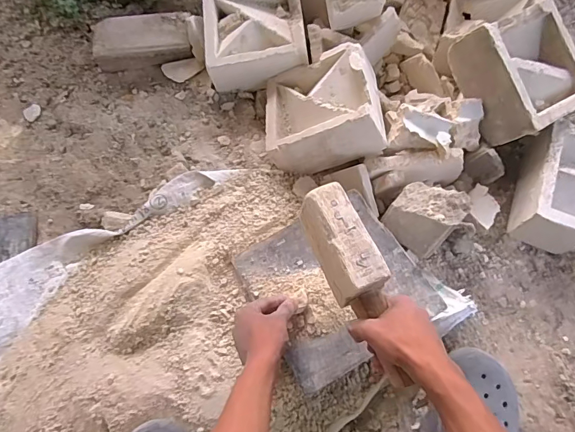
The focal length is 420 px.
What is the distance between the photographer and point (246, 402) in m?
0.42

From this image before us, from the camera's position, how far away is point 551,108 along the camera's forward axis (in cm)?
70.2

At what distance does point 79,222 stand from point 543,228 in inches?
33.10

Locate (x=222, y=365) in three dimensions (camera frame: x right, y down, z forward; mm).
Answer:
(-97, 222, 619)

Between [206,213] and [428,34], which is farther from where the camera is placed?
[428,34]

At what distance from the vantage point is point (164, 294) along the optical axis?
0.64m

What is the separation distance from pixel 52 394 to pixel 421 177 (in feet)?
2.27

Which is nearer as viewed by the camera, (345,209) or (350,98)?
(345,209)

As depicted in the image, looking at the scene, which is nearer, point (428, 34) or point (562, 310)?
point (562, 310)

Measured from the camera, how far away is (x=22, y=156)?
84.3cm

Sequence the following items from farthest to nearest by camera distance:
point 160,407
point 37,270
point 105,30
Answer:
point 105,30
point 37,270
point 160,407

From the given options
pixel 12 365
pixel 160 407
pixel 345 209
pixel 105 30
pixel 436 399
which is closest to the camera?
pixel 436 399

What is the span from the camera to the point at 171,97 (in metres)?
0.89

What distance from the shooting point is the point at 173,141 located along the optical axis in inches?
32.89

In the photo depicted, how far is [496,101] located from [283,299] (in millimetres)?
496

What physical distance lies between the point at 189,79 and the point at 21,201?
1.334 feet

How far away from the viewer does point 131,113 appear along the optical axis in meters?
0.87

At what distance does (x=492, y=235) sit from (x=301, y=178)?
1.200 ft

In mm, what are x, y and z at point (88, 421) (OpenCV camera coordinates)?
(-282, 291, 593)

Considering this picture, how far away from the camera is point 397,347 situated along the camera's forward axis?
17.24 inches

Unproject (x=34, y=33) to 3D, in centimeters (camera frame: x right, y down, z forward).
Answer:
(-58.8, -42.5, 97.3)

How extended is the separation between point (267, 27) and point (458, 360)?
0.68 metres

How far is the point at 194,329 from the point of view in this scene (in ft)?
2.10
